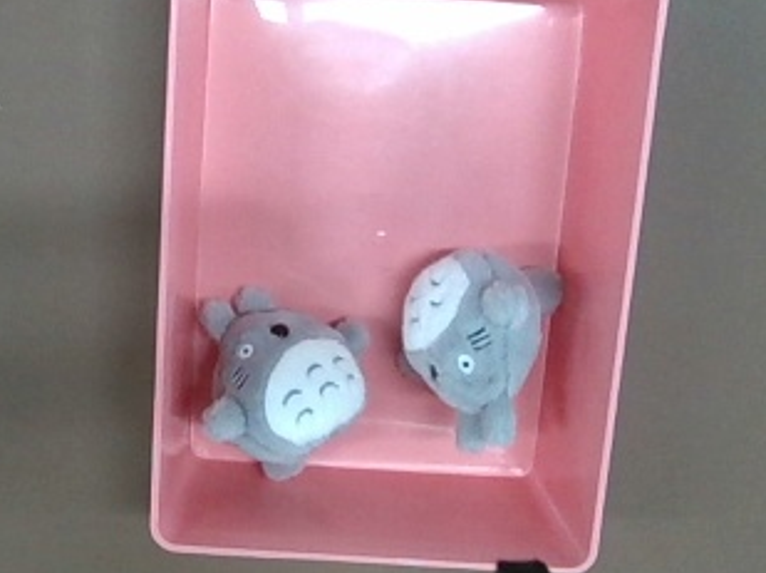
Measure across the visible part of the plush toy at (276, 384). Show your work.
True span ≈ 8.3 cm
Edge pixels: (216, 384), (363, 384)
Span in pixels = 363 - 216 = 147 px
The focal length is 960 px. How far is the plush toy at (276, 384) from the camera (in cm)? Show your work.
Depth = focal length · true span / span in pixels = 960 · 8.3 / 147 = 54.2 cm
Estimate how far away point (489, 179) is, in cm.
57.7
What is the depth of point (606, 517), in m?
0.61
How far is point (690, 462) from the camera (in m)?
0.61
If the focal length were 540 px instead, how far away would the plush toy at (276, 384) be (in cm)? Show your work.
Depth = focal length · true span / span in pixels = 540 · 8.3 / 147 = 30.5 cm
